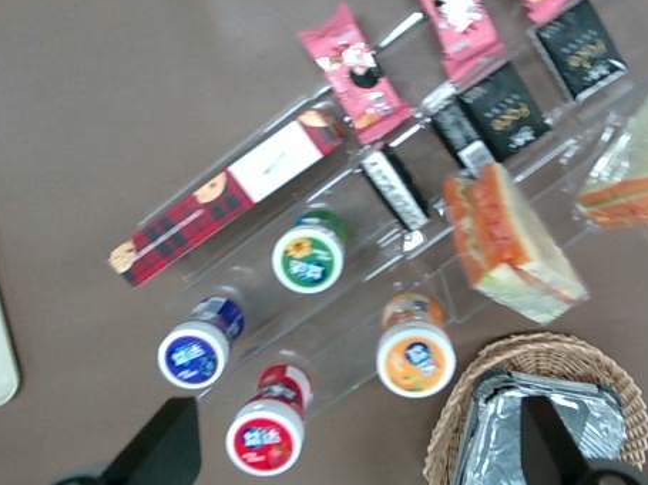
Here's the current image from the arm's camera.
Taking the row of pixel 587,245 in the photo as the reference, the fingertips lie below it.
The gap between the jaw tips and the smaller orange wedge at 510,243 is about 0.22 m.
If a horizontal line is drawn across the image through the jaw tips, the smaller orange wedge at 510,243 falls above it.
